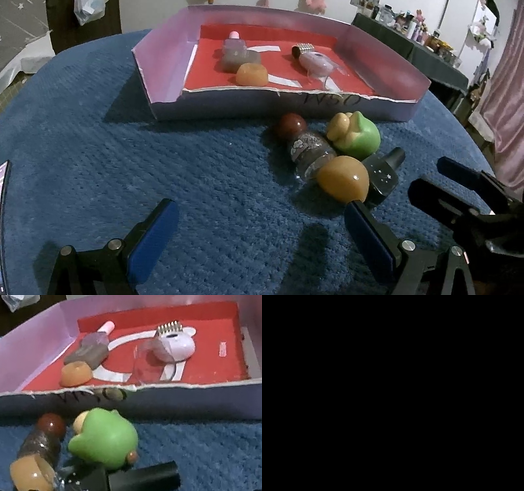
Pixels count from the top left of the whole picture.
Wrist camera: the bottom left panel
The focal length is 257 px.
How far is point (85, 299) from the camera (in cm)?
36.7
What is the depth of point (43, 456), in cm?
16.8
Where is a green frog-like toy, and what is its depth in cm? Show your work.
Pixel: (104, 442)
Endpoints: (99, 463), (112, 410)
Apparent size = sqrt((112 - 99)^2 + (463 - 410)^2) = 55 px
Physical size ≈ 3.7 cm
Depth = focal length * physical size / apparent size = 257 * 3.7 / 55 = 17.3 cm
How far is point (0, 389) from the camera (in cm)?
27.9
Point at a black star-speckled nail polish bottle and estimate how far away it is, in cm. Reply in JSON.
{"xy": [102, 490], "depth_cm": 14.0}
